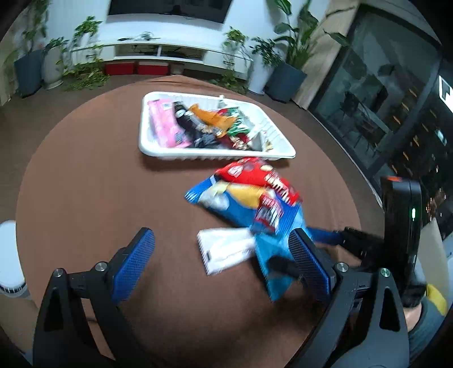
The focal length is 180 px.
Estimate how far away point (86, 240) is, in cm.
14.0
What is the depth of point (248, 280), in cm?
16.9
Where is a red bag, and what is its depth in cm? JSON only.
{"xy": [255, 175], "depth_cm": 22.1}
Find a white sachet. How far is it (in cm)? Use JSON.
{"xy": [226, 249], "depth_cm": 16.4}
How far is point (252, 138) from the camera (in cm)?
30.2
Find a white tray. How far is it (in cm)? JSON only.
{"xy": [147, 124], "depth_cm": 23.9}
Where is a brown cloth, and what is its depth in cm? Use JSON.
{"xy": [93, 184], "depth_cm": 18.2}
